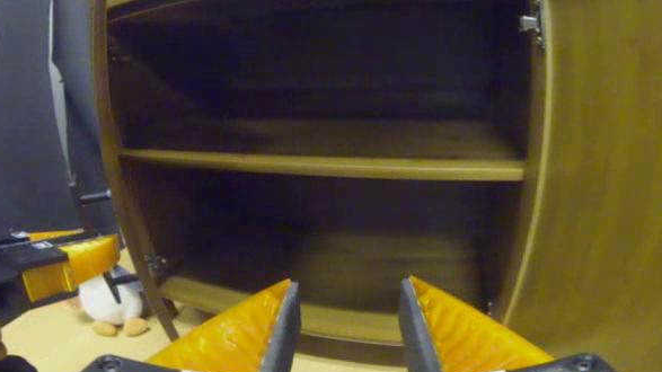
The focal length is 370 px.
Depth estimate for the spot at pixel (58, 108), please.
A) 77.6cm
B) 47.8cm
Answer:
A) 77.6cm
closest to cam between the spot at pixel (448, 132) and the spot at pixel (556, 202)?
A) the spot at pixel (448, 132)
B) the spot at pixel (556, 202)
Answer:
B) the spot at pixel (556, 202)
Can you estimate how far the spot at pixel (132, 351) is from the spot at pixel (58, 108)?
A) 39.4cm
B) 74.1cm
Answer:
B) 74.1cm
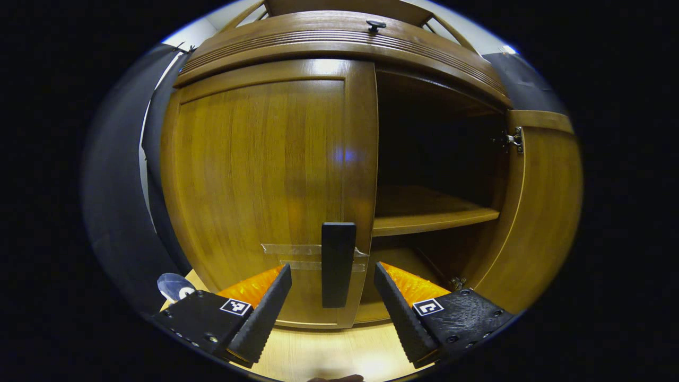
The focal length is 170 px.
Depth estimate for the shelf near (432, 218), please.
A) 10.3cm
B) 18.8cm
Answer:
B) 18.8cm
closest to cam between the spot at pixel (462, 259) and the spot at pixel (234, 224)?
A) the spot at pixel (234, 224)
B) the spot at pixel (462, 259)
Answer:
A) the spot at pixel (234, 224)
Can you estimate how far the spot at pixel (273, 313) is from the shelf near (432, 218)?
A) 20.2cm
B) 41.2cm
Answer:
A) 20.2cm
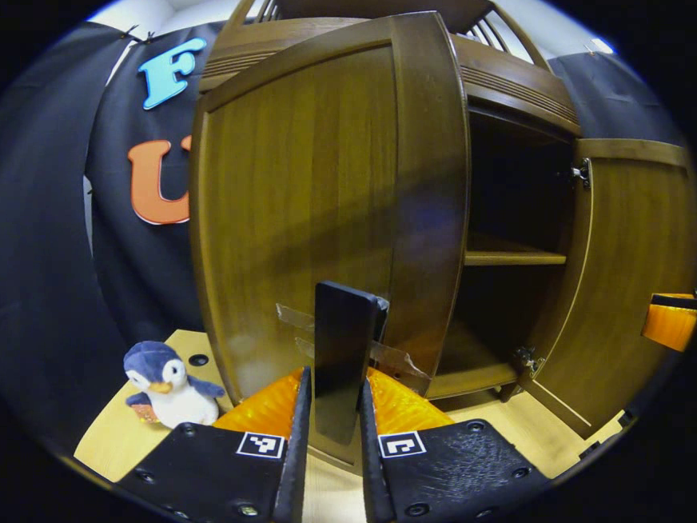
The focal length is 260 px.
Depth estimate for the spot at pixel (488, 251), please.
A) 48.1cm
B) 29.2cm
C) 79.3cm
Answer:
B) 29.2cm
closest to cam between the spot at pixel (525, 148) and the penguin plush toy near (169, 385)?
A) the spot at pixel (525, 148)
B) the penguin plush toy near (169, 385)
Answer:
B) the penguin plush toy near (169, 385)
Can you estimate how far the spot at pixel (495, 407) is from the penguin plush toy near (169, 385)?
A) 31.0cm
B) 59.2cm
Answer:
B) 59.2cm
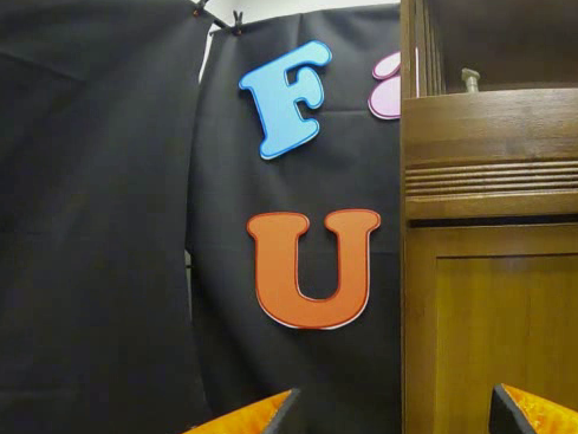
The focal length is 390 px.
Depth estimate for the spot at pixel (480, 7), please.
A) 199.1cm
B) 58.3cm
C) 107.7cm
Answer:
B) 58.3cm
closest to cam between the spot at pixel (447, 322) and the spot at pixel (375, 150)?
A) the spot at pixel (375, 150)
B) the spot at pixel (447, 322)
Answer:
B) the spot at pixel (447, 322)
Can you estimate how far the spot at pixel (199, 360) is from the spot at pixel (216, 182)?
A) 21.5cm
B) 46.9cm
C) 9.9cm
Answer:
B) 46.9cm
